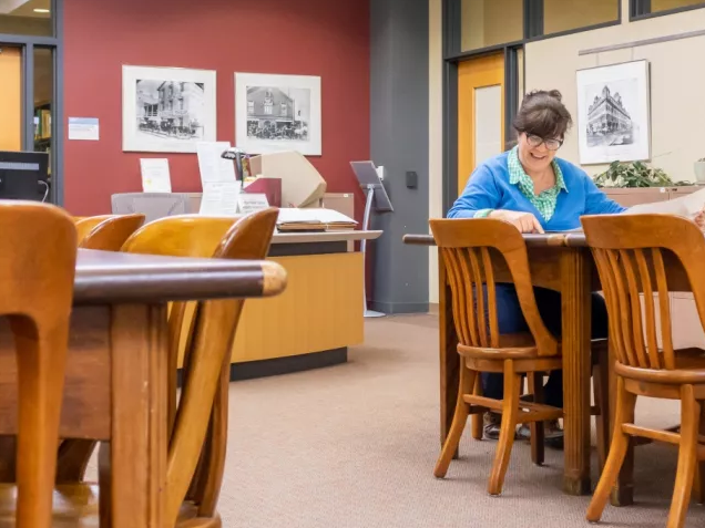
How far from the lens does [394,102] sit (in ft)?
31.9

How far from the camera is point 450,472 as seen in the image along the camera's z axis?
151 inches

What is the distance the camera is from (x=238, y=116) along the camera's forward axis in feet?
31.0

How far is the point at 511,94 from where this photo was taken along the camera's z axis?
9168 millimetres

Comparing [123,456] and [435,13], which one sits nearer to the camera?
[123,456]

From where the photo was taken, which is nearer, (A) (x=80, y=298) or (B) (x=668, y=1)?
(A) (x=80, y=298)

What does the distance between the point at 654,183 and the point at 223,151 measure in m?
2.91

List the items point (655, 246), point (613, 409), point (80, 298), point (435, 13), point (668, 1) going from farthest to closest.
point (435, 13) > point (668, 1) > point (613, 409) > point (655, 246) > point (80, 298)

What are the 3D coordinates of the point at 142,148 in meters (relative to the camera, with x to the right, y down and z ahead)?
(-1.69, -0.94, 9.11)

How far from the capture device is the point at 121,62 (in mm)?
8959

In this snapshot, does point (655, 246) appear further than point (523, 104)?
No

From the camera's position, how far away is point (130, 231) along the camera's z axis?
2511mm

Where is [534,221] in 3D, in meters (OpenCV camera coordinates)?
(0.61, -0.14, 3.70)

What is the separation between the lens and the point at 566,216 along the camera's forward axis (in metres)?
4.29

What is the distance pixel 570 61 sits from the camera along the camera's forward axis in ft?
27.6

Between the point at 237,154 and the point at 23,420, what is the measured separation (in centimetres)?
569

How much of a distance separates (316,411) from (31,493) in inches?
158

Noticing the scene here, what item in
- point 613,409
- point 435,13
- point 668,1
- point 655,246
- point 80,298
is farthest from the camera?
point 435,13

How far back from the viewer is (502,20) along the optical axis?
9259 mm

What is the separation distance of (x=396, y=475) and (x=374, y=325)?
4.93 metres

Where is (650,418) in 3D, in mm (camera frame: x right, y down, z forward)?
(1262, 659, 4676)

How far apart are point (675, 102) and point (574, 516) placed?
15.9ft

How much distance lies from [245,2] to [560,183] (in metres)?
5.77
